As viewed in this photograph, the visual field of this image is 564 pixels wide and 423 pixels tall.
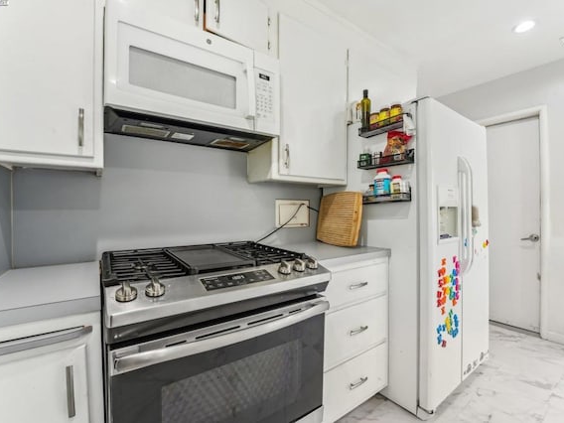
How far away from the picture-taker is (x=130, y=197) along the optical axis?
1.39m

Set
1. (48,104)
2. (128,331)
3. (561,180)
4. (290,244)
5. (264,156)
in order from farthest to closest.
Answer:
(561,180), (290,244), (264,156), (48,104), (128,331)

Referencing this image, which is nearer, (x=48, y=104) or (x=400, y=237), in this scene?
(x=48, y=104)

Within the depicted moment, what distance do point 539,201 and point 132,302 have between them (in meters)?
3.35

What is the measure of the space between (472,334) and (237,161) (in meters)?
1.92

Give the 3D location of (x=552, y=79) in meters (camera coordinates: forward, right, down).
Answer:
(2.43, 2.47, -1.20)

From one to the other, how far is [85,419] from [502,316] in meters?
3.49

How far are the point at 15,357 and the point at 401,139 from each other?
178 cm

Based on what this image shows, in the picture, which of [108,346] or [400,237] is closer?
[108,346]

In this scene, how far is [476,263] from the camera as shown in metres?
1.84

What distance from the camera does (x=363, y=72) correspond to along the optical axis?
6.45ft

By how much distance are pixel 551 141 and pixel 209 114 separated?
119 inches

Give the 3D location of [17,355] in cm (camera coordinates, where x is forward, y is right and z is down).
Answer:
(72, -67, 37)

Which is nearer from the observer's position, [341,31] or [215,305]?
[215,305]

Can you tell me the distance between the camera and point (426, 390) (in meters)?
1.46

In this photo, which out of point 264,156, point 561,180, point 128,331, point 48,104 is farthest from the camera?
point 561,180

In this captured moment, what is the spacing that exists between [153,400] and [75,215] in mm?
904

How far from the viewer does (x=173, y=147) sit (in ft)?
4.94

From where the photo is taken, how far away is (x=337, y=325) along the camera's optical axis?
1.40 m

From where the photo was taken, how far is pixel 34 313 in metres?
0.74

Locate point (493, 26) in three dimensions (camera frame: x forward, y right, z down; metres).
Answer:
(2.00, 1.58, -1.38)

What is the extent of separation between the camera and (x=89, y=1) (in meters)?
1.04

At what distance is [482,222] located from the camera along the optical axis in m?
1.92
